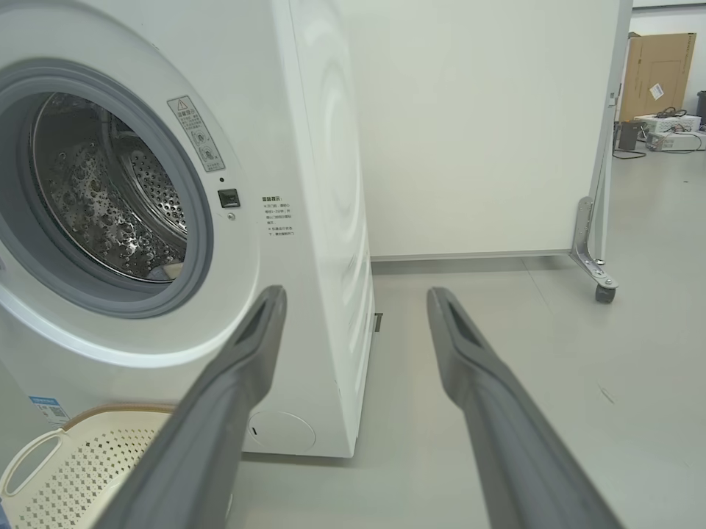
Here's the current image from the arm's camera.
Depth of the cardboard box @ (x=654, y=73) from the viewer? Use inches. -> 87.3 in.
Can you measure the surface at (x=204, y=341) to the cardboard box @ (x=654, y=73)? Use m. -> 3.027 m.
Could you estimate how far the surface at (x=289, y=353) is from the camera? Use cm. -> 47.3 cm.
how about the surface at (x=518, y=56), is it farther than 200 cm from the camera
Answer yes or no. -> No.
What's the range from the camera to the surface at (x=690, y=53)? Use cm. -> 213.9 cm.
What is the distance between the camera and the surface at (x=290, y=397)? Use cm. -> 51.6 cm.
